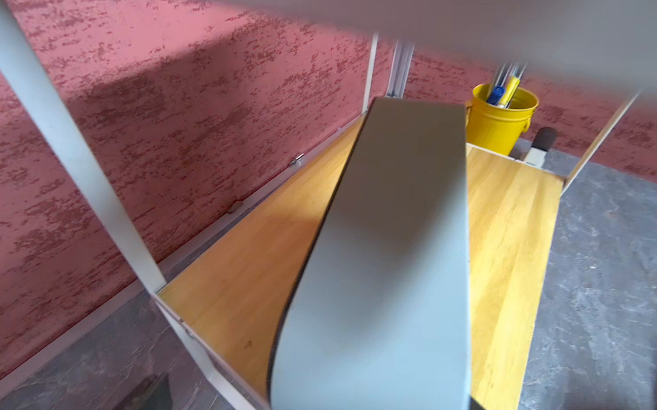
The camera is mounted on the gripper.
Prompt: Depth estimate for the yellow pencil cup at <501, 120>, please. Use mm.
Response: 506 millimetres

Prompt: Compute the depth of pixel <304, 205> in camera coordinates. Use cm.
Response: 24.2 centimetres

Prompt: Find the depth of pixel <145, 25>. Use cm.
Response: 27.4 centimetres

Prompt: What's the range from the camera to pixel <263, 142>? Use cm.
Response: 49.3 centimetres

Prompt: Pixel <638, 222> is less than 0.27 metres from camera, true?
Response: no

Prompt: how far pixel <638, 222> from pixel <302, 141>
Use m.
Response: 0.552 metres

